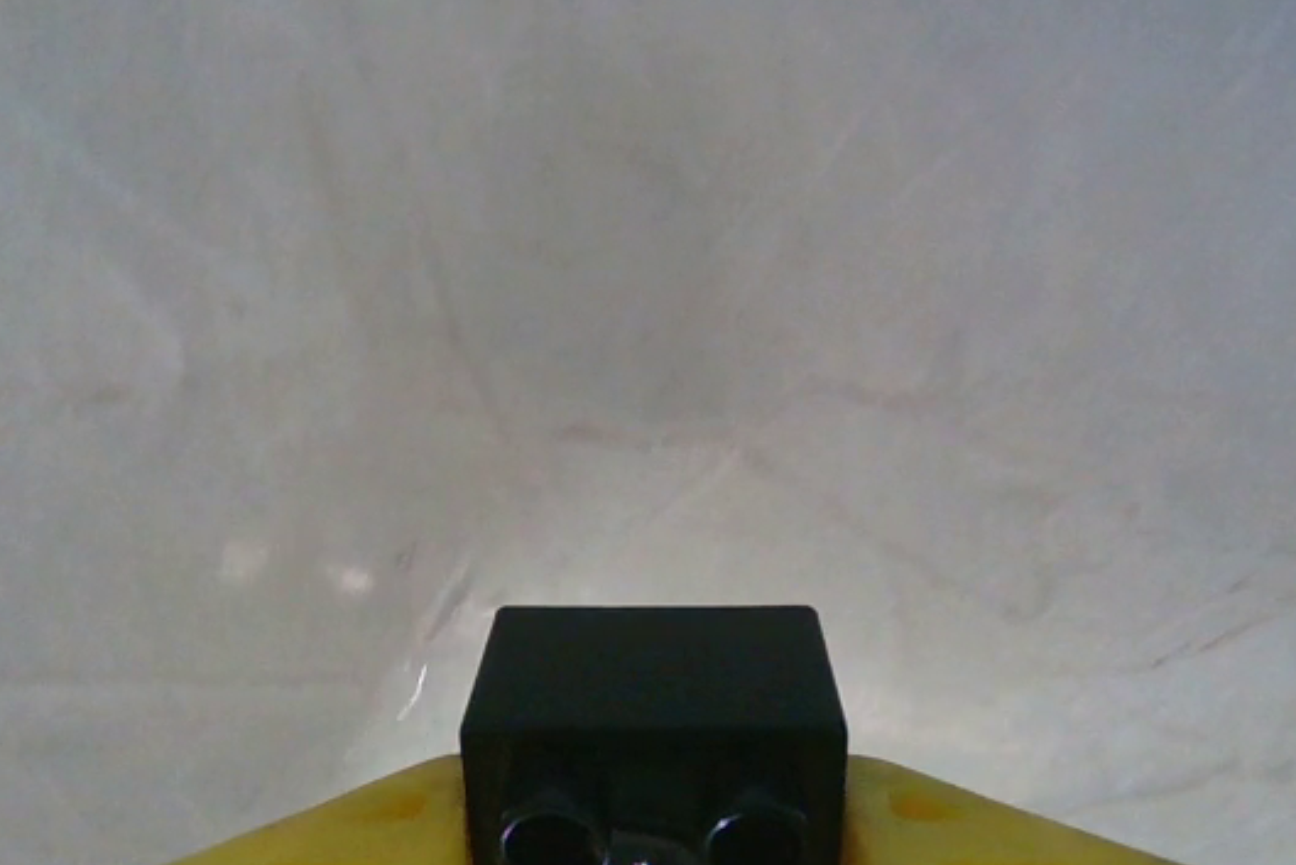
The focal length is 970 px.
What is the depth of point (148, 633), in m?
0.155
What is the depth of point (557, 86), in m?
0.134
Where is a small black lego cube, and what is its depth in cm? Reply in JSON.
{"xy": [652, 812], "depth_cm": 7.9}
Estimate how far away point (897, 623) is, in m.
0.161
